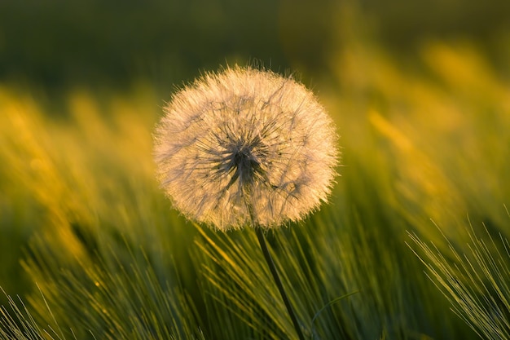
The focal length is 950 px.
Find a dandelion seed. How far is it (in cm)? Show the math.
Position in the image: (246, 150)
Opposite edges: (155, 143), (337, 155)
Size in the image = sqrt((337 - 155)^2 + (155 - 143)^2) = 182 px
True size ≈ 7.8 cm
Distance = focal length * true size / size in the image = 950 * 7.8 / 182 = 40.7 cm
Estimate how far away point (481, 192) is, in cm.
51.8
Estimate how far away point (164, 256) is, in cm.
53.5
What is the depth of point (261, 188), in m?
0.40
